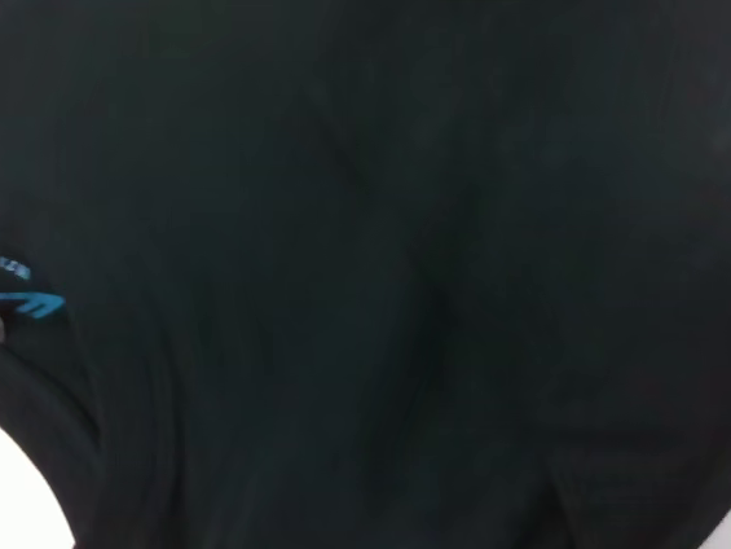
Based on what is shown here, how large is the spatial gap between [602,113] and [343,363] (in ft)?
0.328

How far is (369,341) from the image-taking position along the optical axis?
0.749 feet

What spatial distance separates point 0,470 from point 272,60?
0.176 meters

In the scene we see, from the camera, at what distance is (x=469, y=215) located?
22.0cm

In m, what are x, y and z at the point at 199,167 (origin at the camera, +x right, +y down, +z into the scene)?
(-0.056, -0.036, 0.264)

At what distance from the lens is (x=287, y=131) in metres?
0.250

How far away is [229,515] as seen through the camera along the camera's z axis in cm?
24.5

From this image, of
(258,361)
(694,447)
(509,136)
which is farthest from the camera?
(258,361)

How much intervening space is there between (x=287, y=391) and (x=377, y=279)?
45 mm

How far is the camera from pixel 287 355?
24.2 centimetres

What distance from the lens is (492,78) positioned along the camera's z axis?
222 millimetres

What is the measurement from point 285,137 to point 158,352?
8.4 centimetres

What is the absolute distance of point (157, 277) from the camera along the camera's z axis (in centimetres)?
26.8

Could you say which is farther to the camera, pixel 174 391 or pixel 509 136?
pixel 174 391

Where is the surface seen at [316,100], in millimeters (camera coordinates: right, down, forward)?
(-15, -55, 247)

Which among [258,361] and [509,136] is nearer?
[509,136]

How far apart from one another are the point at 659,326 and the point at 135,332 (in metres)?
0.168

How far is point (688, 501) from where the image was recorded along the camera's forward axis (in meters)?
0.193

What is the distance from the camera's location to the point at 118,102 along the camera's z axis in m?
0.283

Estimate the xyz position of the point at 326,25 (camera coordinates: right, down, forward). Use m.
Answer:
(-0.012, -0.079, 0.248)

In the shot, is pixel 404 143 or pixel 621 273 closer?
pixel 621 273

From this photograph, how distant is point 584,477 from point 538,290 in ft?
0.160

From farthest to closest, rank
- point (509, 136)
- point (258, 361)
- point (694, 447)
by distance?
point (258, 361), point (509, 136), point (694, 447)
